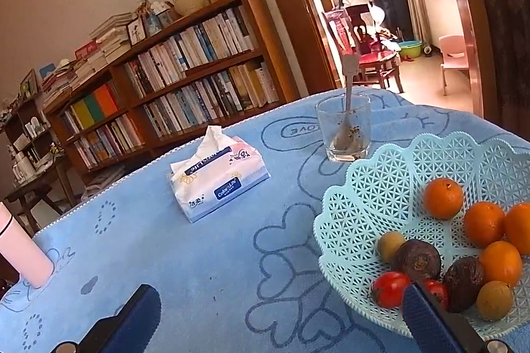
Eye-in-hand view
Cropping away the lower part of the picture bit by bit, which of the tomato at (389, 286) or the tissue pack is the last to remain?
the tissue pack
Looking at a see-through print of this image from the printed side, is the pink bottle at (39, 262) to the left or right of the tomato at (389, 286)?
left
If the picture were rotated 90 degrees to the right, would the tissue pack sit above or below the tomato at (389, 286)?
above
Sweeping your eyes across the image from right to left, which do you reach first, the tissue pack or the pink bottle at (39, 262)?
the tissue pack
